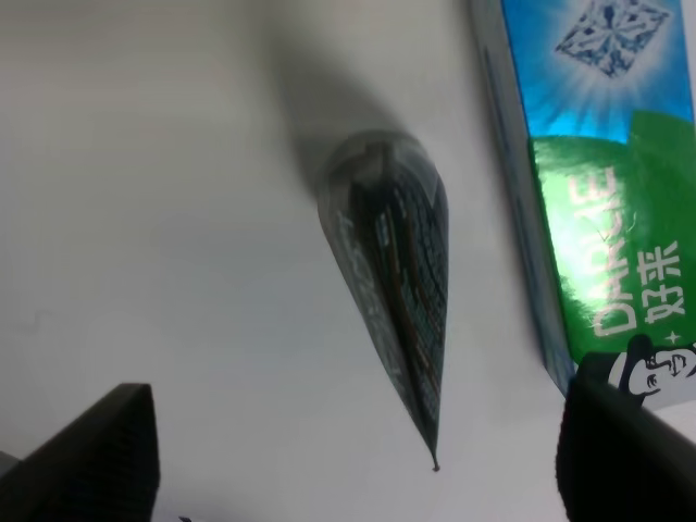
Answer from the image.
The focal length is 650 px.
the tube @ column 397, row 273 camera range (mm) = 161
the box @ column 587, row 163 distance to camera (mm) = 222
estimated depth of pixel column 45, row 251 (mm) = 279
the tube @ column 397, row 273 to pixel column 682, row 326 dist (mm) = 143
